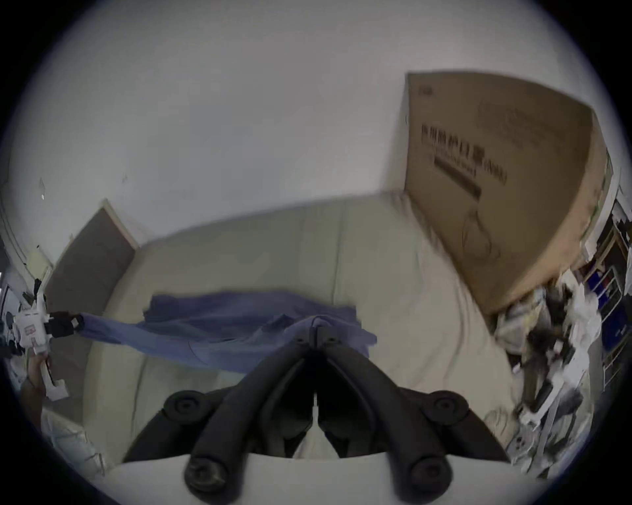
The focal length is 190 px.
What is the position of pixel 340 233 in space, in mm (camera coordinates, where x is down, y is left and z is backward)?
(-59, -75, -568)

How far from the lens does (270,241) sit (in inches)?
23.30

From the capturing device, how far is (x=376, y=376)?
0.060 m

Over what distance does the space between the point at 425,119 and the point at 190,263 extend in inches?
36.74

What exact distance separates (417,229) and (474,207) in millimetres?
217

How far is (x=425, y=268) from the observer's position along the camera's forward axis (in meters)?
0.430

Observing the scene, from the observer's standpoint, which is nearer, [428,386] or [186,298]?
[428,386]

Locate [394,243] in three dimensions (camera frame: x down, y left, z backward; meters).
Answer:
(-0.027, -0.226, -0.506)

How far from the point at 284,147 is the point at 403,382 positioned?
735mm

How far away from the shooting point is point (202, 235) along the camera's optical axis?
70.4cm

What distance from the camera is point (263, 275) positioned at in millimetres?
494

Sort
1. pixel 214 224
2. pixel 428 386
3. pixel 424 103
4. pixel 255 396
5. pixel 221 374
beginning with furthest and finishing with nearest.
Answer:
pixel 214 224, pixel 424 103, pixel 221 374, pixel 428 386, pixel 255 396

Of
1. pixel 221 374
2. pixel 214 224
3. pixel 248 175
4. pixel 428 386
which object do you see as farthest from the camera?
pixel 214 224

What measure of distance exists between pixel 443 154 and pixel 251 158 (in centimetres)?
62.5

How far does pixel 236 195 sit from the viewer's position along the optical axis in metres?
0.697

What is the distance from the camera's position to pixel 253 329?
13.80 inches

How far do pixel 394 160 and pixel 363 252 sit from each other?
417 mm

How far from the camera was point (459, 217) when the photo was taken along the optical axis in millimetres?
394

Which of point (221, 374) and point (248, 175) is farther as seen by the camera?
point (248, 175)

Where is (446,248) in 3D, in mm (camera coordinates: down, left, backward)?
(-13, -384, -462)

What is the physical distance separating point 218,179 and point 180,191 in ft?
0.675

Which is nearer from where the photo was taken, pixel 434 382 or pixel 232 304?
pixel 434 382

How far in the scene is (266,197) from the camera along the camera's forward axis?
0.718 m
